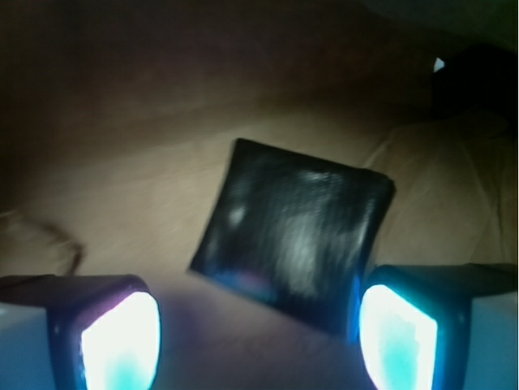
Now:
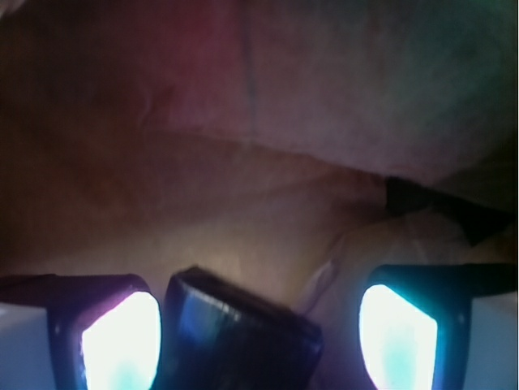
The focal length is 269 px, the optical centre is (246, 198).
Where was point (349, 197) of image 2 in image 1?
[393, 100]
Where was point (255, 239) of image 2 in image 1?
[298, 141]
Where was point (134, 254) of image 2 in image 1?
[173, 157]
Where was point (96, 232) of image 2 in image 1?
[133, 134]
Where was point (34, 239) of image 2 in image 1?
[68, 141]
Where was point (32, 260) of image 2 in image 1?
[66, 165]
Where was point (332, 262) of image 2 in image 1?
[377, 163]
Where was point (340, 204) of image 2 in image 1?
[384, 107]
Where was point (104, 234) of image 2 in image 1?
[142, 136]
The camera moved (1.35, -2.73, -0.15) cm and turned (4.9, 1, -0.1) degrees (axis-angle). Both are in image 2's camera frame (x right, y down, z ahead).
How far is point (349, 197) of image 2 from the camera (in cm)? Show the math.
Match in image 1: (393, 100)
Lens distortion: small
Corrected for the turn = (393, 100) rotated by (-4.9, -1, 0.1) degrees = (383, 126)
Disparity in y = 126 - 197 = -71 px
Pixels from centre = 126 - 198 = -72 px
Depth = (focal length * move down - pixels from centre * move ahead) / disparity = (269 * (-2.73) - (-72) * (-0.15)) / (-71) = (-734.37 - 10.8) / (-71) = -745.17 / (-71) = 10.5 cm
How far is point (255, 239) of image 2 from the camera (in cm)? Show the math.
Match in image 1: (298, 141)
Lens distortion: small
Corrected for the turn = (298, 141) rotated by (-4.9, -1, 0.1) degrees = (293, 165)
Disparity in y = 165 - 239 = -74 px
Pixels from centre = 165 - 198 = -33 px
Depth = (focal length * move down - pixels from centre * move ahead) / disparity = (269 * (-2.73) - (-33) * (-0.15)) / (-74) = (-734.37 - 4.95) / (-74) = -739.32 / (-74) = 10.0 cm
